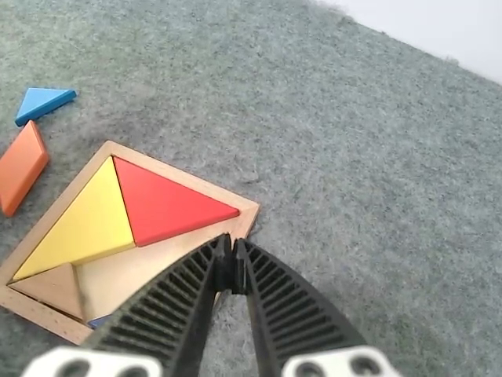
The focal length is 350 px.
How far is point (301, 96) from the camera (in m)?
0.31
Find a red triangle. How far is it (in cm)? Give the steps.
Position in the image: (165, 210)
Edges: (152, 243), (177, 183)
Size in pixels = √((177 − 152)² + (243 − 183)²) = 65 px
True size ≈ 4.4 cm
Depth = focal length × true size ÷ size in pixels = 350 × 4.4 ÷ 65 = 23.7 cm
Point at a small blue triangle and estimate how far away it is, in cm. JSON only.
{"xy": [41, 101], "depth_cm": 26.6}
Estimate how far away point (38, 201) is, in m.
0.24
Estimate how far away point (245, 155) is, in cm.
27.3
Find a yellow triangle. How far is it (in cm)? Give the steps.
Position in the image: (91, 231)
Edges: (60, 216), (108, 255)
Size in pixels = √((108 − 60)² + (255 − 216)²) = 62 px
True size ≈ 4.0 cm
Depth = focal length × true size ÷ size in pixels = 350 × 4.0 ÷ 62 = 22.6 cm
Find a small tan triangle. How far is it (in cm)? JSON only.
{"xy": [52, 287], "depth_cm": 20.3}
